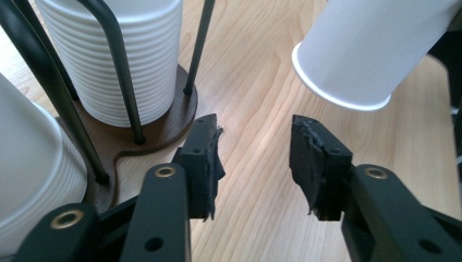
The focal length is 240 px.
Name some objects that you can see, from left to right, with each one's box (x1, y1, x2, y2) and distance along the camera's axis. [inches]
1. white ribbed cup: [0, 74, 87, 258]; 4.2 in
2. dark metal cup holder: [0, 0, 215, 212]; 6.9 in
3. white ribbed cup: [36, 0, 183, 127]; 4.9 in
4. white paper cup: [292, 0, 462, 110]; 4.8 in

